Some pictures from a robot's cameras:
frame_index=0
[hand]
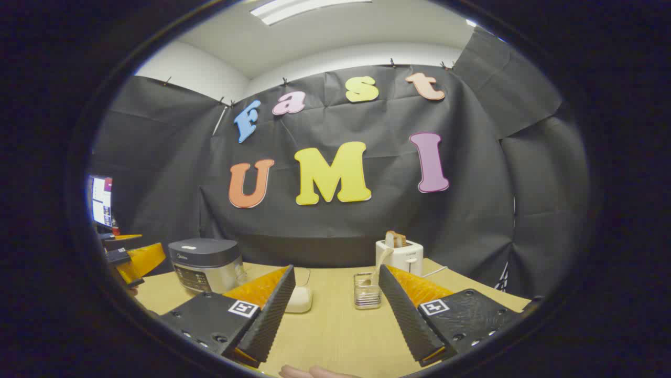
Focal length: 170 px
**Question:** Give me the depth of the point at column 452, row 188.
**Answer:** 62.1 cm

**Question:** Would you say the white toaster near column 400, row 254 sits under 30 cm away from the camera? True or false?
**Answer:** false

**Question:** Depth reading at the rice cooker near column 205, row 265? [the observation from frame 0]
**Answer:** 32.2 cm

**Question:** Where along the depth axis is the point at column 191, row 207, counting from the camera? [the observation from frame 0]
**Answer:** 80.6 cm

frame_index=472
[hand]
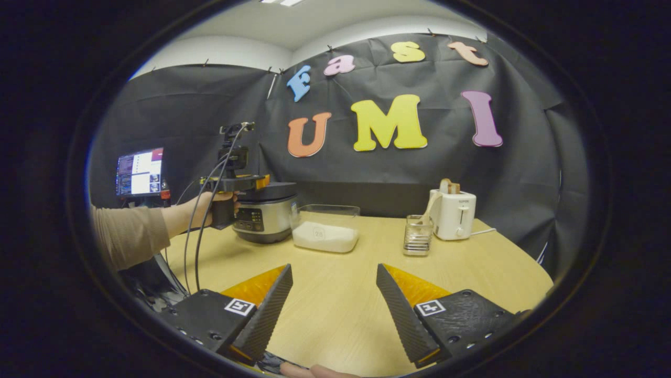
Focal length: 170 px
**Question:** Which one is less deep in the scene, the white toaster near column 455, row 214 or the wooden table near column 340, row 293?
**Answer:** the wooden table

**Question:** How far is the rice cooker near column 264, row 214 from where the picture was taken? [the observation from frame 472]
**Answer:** 49.6 cm

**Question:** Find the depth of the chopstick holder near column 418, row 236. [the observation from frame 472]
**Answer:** 40.5 cm

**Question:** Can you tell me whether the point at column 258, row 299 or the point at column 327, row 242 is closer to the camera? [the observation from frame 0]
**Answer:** the point at column 258, row 299

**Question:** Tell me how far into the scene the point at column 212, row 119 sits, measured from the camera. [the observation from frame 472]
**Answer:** 94.9 cm

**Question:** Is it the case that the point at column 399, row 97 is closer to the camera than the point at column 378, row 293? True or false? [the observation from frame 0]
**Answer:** false

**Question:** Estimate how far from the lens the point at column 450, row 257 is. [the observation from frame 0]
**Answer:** 61.7 cm

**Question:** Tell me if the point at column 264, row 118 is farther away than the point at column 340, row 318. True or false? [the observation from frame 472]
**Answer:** true

